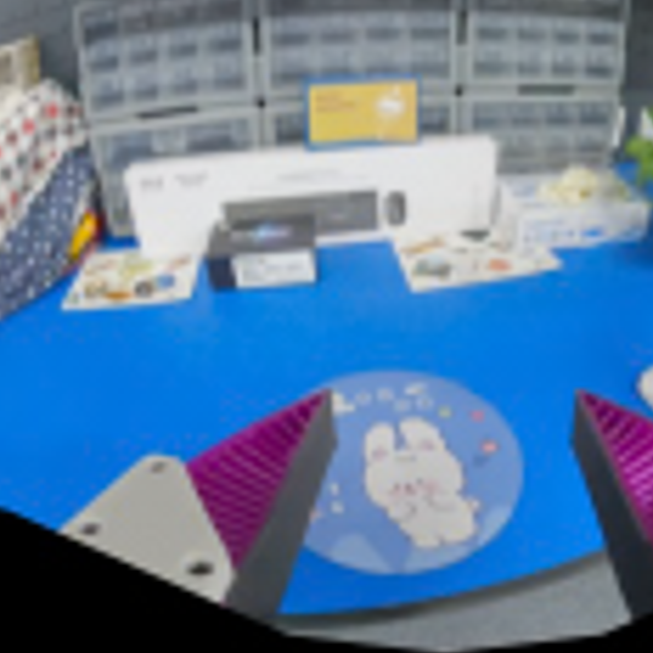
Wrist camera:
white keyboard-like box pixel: (312, 199)
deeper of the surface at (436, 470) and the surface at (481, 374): the surface at (481, 374)
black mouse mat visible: nope
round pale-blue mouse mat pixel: (408, 464)
